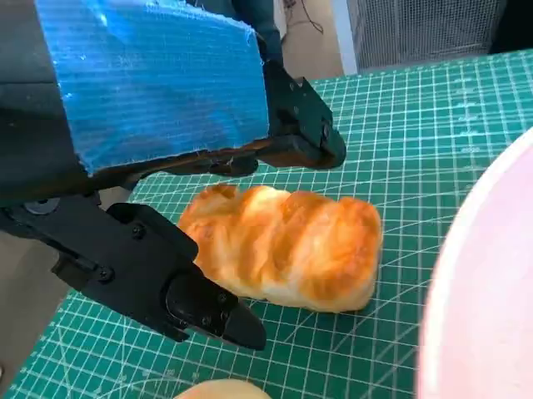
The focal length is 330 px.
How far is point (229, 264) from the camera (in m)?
0.160
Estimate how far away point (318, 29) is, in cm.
182.5
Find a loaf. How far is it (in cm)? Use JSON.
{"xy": [301, 248], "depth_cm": 14.5}
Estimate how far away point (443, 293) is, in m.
0.065
